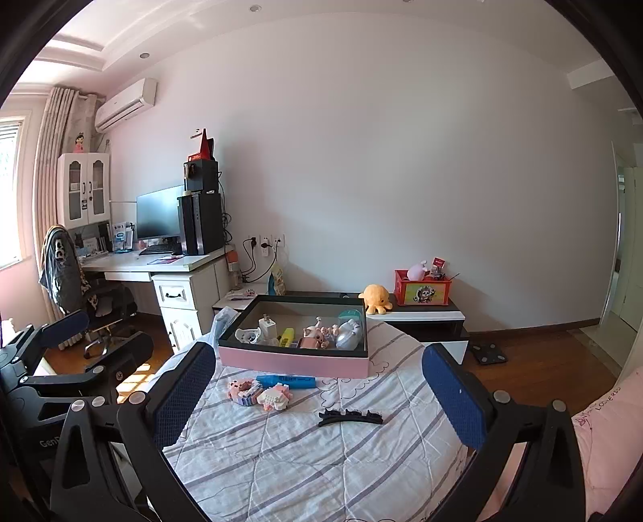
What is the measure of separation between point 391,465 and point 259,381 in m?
0.250

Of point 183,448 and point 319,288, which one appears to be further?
point 319,288

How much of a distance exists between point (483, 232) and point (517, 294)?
24.24 inches

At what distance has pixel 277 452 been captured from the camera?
256 millimetres

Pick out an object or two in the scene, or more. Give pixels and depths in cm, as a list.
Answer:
- pink box (293,361): 41.3 cm
- red crate (422,293): 136.1 cm
- yellow tube (286,336): 51.3 cm
- white charger plug (266,325): 49.6 cm
- striped bedspread (306,474): 22.4 cm
- black hair clip (351,418): 30.9 cm

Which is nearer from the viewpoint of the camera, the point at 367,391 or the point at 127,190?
the point at 367,391

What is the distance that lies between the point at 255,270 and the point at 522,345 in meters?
2.169

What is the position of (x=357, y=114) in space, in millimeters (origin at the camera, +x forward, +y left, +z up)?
(1321, -256, 1023)

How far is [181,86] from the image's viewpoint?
1.364 meters

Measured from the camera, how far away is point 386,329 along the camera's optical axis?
0.555 metres

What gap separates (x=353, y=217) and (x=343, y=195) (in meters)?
0.151

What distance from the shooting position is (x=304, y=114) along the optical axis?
4.466ft

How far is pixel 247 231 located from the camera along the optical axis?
1614mm

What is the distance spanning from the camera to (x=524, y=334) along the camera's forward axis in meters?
1.521

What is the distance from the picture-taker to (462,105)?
3.877ft

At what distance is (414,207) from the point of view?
143.1 cm

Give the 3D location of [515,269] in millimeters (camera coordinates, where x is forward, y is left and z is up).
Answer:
(1417, -1488, 45)

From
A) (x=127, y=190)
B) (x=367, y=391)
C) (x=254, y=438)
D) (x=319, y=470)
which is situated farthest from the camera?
(x=127, y=190)
